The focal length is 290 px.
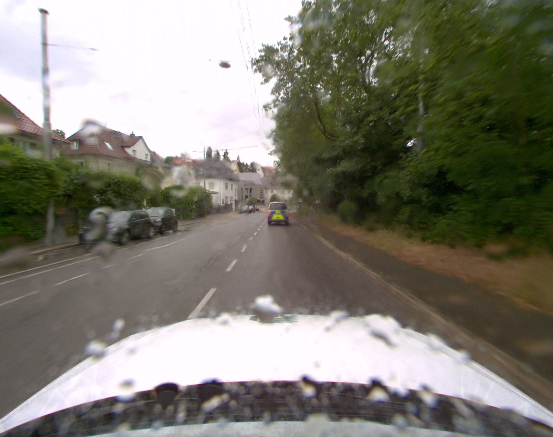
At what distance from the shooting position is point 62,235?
13.5 meters

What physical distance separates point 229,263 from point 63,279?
12.4 feet

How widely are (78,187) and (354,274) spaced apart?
1463cm

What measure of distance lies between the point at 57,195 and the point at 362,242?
43.3 feet

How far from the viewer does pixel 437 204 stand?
34.6ft

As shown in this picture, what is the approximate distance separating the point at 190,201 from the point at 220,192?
28.6m

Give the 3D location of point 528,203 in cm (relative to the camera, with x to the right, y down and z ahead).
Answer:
(552, -34, 648)

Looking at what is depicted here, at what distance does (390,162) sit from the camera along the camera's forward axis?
15.3 meters

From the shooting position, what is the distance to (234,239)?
44.9 ft

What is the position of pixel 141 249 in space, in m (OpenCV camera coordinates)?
(-5.17, 1.13, 10.92)

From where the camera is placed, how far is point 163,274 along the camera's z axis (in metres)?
6.62

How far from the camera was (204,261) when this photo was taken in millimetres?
8334

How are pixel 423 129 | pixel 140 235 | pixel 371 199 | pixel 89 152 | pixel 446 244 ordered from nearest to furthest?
pixel 423 129 → pixel 446 244 → pixel 140 235 → pixel 371 199 → pixel 89 152

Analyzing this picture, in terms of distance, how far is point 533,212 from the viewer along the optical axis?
6291 mm

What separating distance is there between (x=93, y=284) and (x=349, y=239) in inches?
371

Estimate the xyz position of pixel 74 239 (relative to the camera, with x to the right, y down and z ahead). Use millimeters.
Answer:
(-9177, 923, 12910)

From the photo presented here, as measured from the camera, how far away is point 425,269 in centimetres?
649

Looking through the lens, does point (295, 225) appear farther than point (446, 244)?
Yes

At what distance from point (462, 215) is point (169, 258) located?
854 centimetres

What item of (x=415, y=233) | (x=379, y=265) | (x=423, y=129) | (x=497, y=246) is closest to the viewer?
(x=423, y=129)

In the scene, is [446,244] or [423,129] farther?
[446,244]

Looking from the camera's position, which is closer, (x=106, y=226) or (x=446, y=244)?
(x=446, y=244)

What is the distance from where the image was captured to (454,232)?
28.6ft
